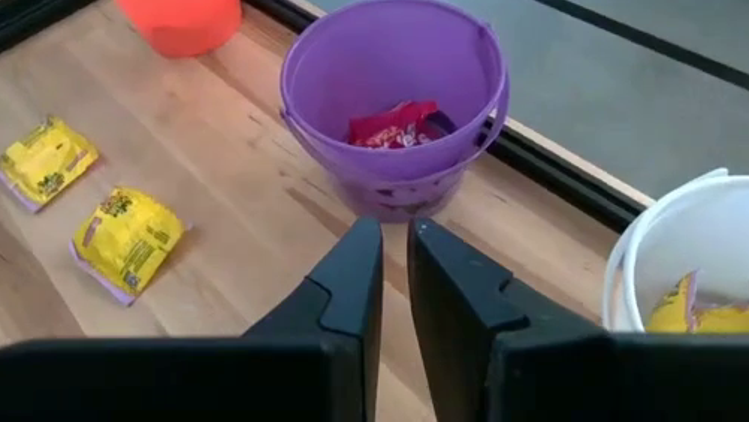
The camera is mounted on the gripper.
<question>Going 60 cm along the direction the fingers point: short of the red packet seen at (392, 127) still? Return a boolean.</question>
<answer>False</answer>
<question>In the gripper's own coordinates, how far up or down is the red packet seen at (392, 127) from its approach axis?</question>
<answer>Down: 6.4 cm</answer>
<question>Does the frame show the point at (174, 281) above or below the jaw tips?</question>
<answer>Below</answer>
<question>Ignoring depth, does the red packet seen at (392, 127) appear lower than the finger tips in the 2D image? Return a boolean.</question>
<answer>False</answer>
